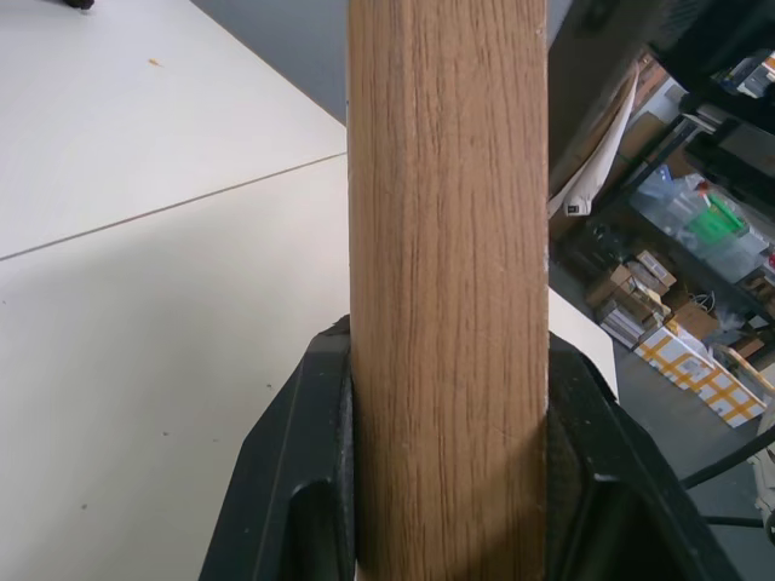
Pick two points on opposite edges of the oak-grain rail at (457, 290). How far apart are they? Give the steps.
True span ≈ 2.9 cm
Opposite edges: (350, 290), (547, 290)
Span in pixels = 547 − 350 = 197 px
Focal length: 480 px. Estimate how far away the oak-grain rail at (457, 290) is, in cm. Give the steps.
Distance from the camera = focal length × true span ÷ span in pixels = 480 × 2.9 ÷ 197 = 7.1 cm
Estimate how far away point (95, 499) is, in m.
0.170
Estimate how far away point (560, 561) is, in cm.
6.1
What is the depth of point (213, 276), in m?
0.287
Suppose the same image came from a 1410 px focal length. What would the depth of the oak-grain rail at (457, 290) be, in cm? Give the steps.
Distance from the camera = focal length × true span ÷ span in pixels = 1410 × 2.9 ÷ 197 = 20.8 cm
